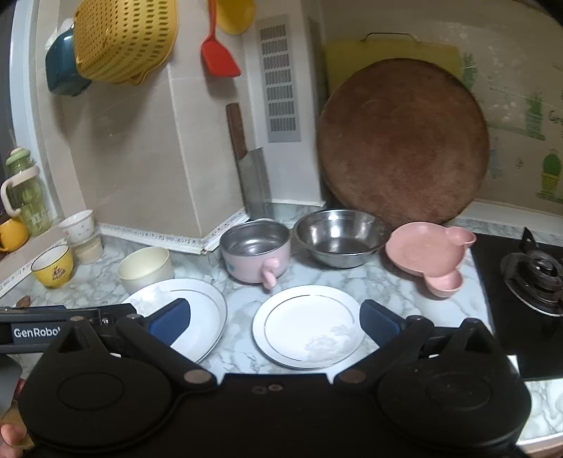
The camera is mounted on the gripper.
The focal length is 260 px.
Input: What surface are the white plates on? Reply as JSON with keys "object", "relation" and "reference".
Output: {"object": "white plates", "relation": "on", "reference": "marble counter"}
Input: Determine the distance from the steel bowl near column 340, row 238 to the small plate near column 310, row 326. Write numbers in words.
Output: ten inches
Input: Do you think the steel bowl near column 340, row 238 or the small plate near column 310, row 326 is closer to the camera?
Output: the small plate
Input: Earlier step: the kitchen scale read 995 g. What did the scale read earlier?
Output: 995 g
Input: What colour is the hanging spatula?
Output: Red
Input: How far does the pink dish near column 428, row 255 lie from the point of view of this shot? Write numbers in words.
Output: eighteen inches
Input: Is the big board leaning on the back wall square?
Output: No, the big board leaning on the back wall is round.
